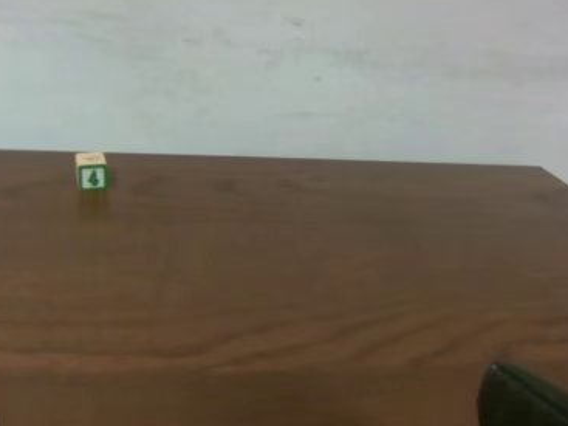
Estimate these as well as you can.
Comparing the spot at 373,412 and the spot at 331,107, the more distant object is the spot at 331,107.
